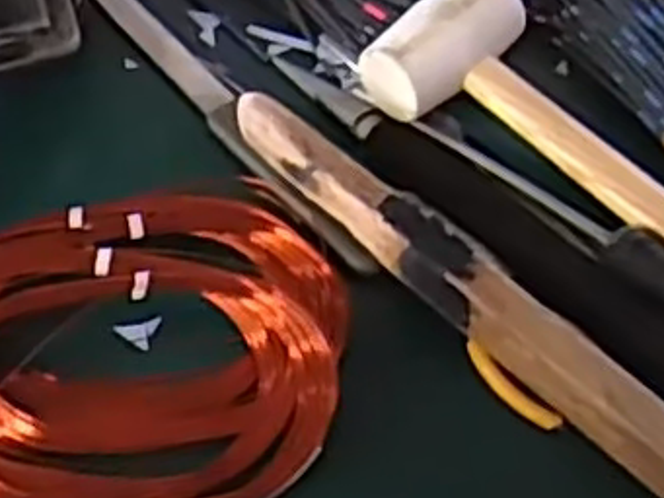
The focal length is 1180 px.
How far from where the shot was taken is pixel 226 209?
53.0 centimetres

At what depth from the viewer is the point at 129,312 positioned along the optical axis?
1.650 ft

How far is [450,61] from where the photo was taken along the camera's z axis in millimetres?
551

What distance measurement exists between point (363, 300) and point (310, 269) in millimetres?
26

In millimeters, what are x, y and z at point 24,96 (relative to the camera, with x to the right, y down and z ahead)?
(-157, -78, 601)

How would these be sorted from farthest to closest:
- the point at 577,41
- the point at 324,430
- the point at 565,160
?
the point at 577,41, the point at 565,160, the point at 324,430

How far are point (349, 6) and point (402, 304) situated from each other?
18.1cm

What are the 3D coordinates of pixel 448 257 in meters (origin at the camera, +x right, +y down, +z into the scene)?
(0.048, 0.004, 0.491)

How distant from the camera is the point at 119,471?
47.5 centimetres

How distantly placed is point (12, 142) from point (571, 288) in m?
0.281

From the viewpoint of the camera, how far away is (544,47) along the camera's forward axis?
610mm

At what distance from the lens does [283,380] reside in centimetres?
48.0

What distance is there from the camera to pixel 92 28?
0.616m

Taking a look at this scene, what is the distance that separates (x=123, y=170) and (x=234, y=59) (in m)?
0.087

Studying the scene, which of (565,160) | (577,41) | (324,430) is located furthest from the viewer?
(577,41)

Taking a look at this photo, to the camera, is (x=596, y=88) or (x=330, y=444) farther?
(x=596, y=88)

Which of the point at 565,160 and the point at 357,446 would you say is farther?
the point at 565,160

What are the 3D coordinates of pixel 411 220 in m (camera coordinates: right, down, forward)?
(0.034, -0.012, 0.499)

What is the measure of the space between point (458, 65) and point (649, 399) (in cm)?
18.5

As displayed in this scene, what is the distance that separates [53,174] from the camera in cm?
57.8

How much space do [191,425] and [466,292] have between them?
0.123 metres

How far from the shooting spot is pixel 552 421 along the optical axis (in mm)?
478

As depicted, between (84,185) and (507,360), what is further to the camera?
(84,185)
